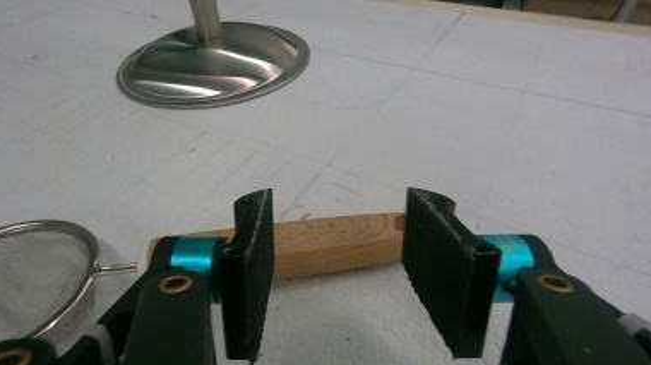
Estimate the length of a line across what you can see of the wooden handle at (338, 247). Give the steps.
Physical span ~ 1.9 cm
Edge pixels: (336, 218), (341, 269)
Apparent span = sqrt((341 - 336)**2 + (269 - 218)**2) = 51 px
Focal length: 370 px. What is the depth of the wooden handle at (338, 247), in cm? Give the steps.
Distance from the camera = focal length * physical span / apparent span = 370 * 1.9 / 51 = 13.8 cm
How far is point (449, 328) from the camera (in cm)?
7.7
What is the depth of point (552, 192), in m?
0.170
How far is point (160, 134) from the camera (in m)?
0.221
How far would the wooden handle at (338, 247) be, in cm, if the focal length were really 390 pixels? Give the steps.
Distance from the camera = focal length * physical span / apparent span = 390 * 1.9 / 51 = 14.5 cm
